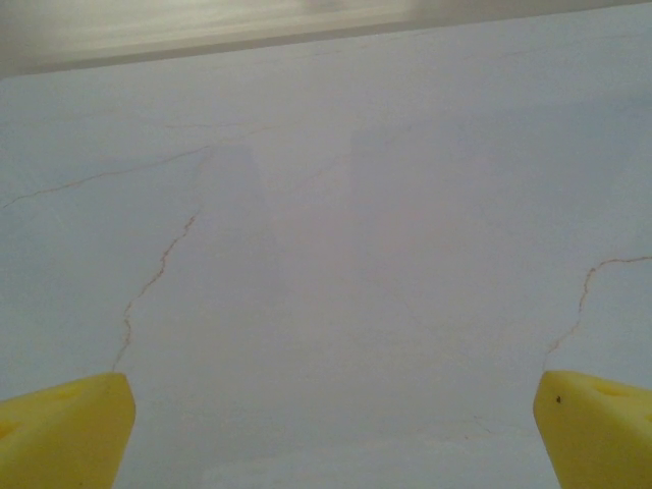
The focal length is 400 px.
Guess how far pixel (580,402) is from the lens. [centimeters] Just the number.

8.5

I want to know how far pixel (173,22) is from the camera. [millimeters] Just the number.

377

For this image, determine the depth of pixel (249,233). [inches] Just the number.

8.7

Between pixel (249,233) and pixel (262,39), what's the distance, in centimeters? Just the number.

26.4

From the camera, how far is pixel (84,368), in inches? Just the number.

6.9

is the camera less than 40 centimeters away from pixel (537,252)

Yes.

